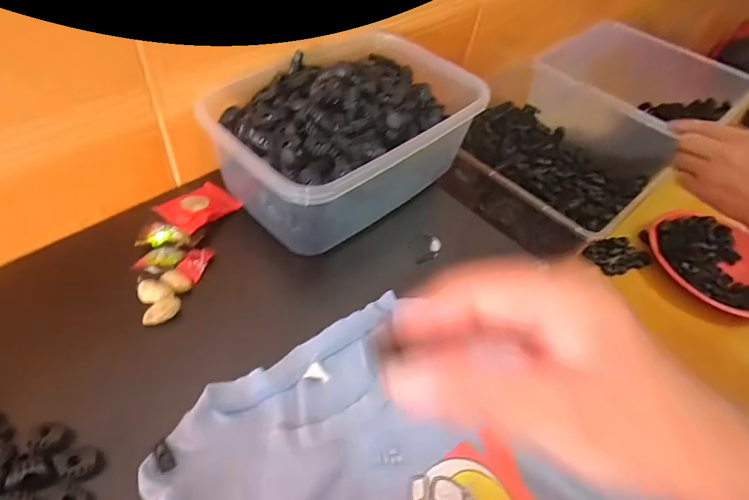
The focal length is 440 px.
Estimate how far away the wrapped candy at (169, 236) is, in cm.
37.1
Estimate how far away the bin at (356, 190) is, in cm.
42.3
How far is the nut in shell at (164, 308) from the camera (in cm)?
32.7
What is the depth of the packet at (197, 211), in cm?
39.6
